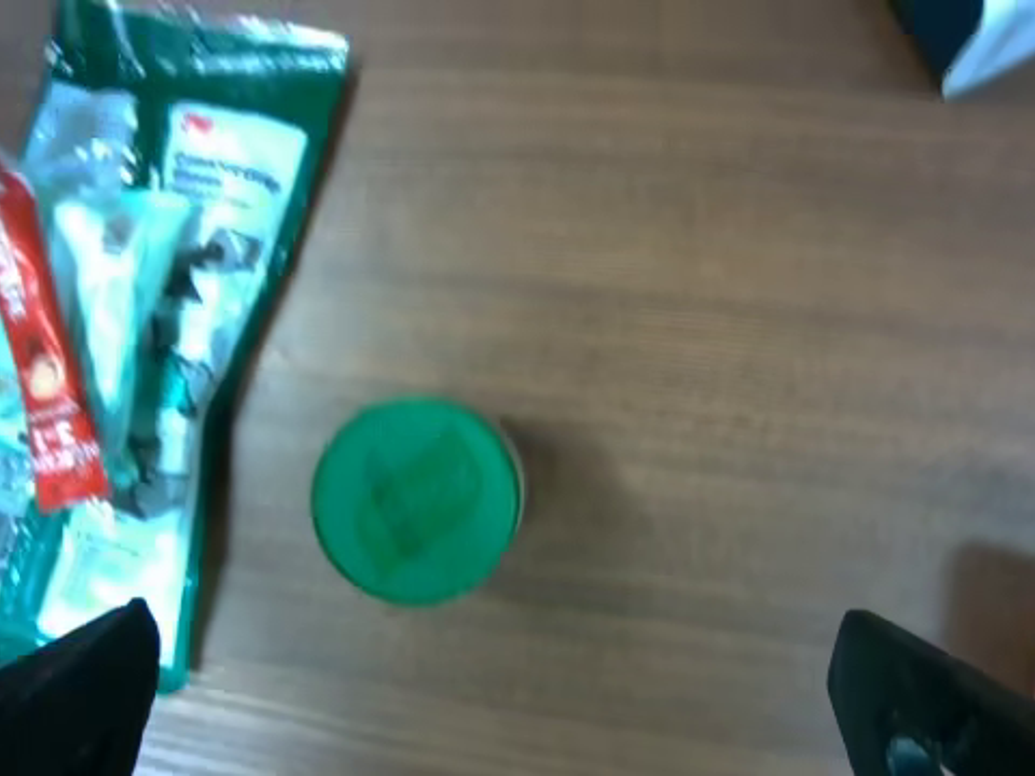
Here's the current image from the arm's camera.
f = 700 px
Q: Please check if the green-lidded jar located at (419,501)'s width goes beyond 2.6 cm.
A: yes
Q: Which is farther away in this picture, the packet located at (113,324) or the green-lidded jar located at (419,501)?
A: the packet
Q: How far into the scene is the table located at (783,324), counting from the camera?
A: about 29.5 cm
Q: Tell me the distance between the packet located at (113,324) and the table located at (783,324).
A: about 27.5 cm
